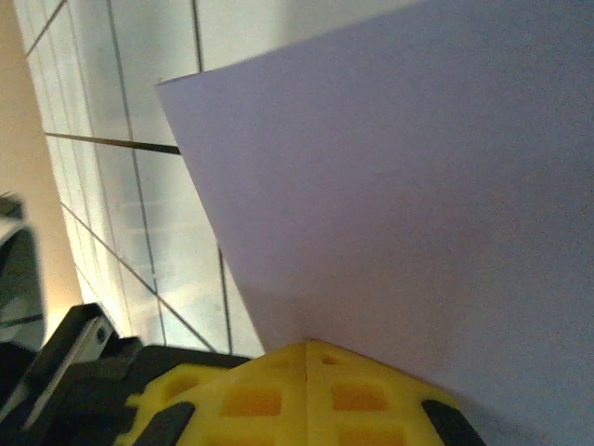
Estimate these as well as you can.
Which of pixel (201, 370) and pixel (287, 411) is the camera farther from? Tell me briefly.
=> Pixel (201, 370), I'd say.
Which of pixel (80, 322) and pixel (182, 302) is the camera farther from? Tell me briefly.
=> Pixel (182, 302), I'd say.
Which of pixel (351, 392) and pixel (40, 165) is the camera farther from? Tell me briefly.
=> Pixel (40, 165), I'd say.
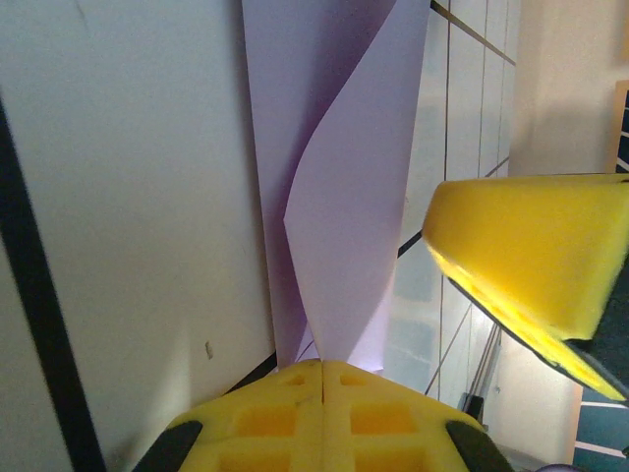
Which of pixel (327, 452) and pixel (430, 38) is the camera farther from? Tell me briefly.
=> Pixel (430, 38), I'd say.
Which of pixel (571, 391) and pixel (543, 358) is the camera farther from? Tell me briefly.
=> Pixel (571, 391), I'd say.
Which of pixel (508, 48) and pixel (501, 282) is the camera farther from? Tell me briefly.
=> Pixel (508, 48), I'd say.
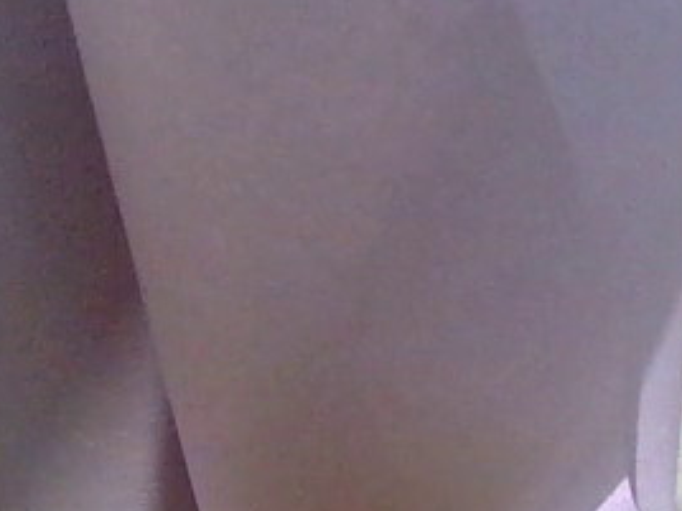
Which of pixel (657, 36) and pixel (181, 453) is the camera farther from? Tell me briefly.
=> Pixel (657, 36), I'd say.
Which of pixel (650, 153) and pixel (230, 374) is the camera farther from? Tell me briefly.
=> Pixel (650, 153), I'd say.
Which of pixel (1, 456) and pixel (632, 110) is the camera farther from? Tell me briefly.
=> Pixel (632, 110), I'd say.
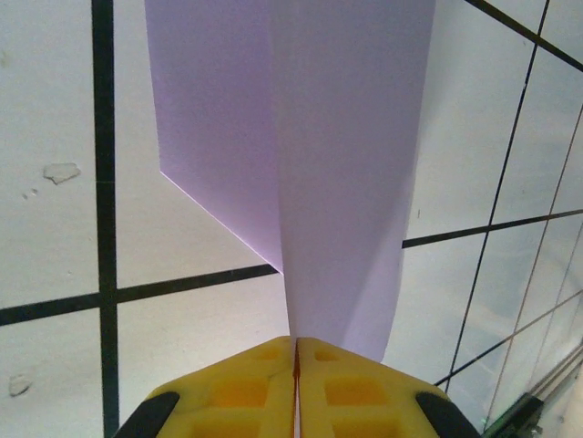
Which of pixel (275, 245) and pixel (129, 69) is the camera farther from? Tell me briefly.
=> Pixel (275, 245), I'd say.
